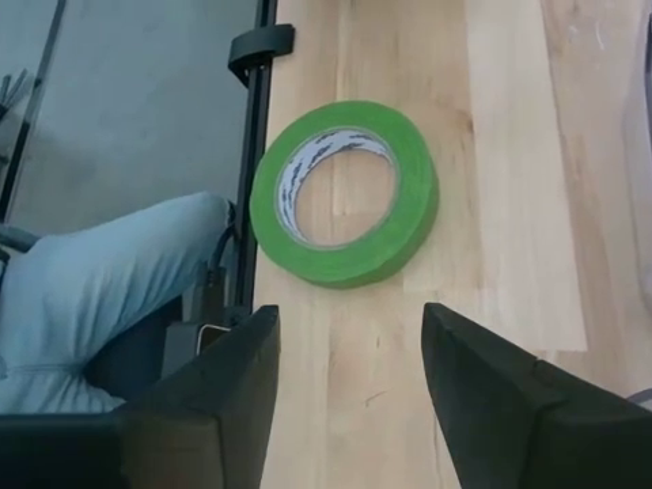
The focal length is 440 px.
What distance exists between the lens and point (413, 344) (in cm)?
25.4

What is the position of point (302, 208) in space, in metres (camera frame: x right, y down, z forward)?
(-0.017, -0.025, 0.310)

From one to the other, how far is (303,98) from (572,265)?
0.717 feet

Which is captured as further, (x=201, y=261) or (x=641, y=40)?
(x=201, y=261)

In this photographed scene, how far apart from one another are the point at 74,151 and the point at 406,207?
196.0cm

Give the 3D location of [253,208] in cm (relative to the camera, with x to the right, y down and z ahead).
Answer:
(-4.9, -2.4, 29.5)

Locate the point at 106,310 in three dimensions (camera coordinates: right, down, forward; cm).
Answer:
(-34.4, 10.3, 67.9)

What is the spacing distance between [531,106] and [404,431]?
0.669ft

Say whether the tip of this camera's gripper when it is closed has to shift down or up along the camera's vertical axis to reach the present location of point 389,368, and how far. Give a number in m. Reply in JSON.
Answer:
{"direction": "down", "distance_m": 0.053}

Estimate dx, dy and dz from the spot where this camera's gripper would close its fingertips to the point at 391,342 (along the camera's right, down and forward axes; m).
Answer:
(0.031, 0.038, 0.150)

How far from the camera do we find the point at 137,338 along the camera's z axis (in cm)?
70.5

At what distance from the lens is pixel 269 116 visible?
13.64 inches

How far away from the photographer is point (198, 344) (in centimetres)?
24.7

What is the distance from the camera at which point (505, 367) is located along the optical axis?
7.3 cm

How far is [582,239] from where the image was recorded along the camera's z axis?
236 mm

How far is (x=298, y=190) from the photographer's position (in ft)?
1.018

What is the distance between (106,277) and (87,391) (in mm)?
174

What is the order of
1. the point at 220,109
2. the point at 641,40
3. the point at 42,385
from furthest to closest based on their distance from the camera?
1. the point at 220,109
2. the point at 42,385
3. the point at 641,40

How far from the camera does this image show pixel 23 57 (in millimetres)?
2224

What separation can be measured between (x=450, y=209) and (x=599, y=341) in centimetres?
10.4

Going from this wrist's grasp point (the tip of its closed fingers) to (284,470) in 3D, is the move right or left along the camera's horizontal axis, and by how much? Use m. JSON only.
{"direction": "left", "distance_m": 0.032}

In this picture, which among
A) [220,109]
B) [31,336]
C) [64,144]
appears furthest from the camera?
[64,144]

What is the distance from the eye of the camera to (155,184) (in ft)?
5.169

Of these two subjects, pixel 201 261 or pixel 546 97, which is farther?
pixel 201 261

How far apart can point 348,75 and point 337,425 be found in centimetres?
24.2

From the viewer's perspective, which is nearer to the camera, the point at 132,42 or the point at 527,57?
the point at 527,57

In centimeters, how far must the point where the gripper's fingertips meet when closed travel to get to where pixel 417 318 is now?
15.7
